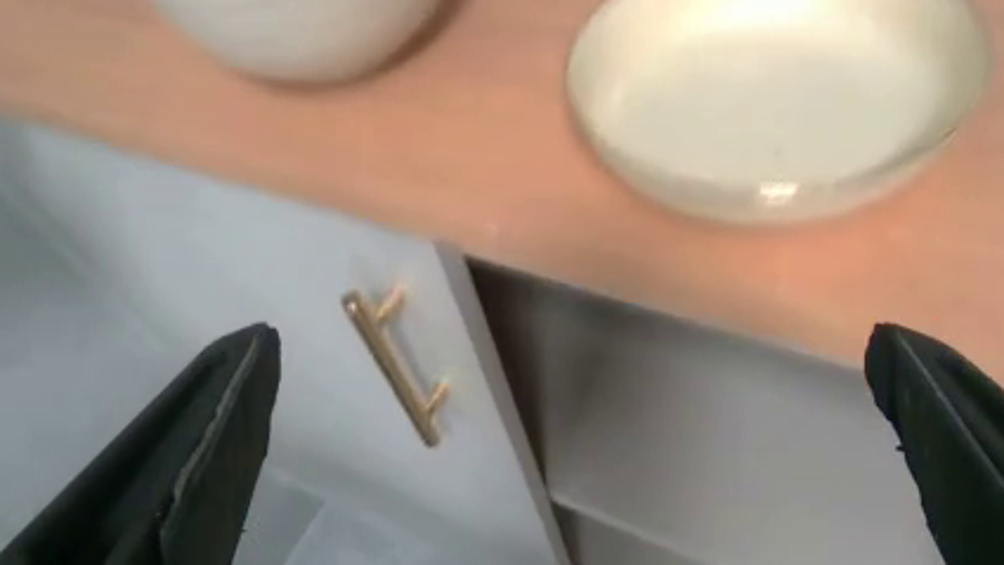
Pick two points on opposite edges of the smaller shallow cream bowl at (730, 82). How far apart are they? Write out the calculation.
True size ≈ 14.3 cm
Edges: (568, 82), (986, 82)
Apparent size = 986 - 568 = 418 px
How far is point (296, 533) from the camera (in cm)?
106.2
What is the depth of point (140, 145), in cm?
37.5
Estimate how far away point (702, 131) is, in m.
0.292
